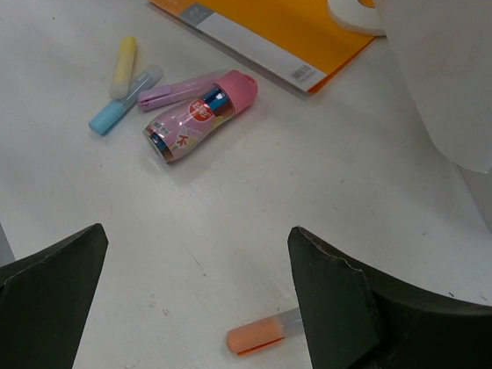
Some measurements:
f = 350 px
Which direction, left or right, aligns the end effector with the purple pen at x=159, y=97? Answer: Left for the purple pen at x=159, y=97.
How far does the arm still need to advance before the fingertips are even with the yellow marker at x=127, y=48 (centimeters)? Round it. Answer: I'd say 36 cm.
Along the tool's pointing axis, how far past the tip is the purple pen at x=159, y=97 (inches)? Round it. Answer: Something like 11 in.
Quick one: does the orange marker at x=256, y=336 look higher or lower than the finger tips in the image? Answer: In the image, the orange marker at x=256, y=336 appears lower than the finger tips.
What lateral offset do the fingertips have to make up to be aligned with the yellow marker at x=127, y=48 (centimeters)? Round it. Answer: Probably 11 cm to the left.
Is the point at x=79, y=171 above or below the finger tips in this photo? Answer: In the photo, the point at x=79, y=171 is above the finger tips.
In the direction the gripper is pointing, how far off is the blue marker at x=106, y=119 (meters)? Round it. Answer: 0.25 m or so.
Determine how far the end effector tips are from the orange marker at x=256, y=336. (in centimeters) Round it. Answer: That's about 16 cm.
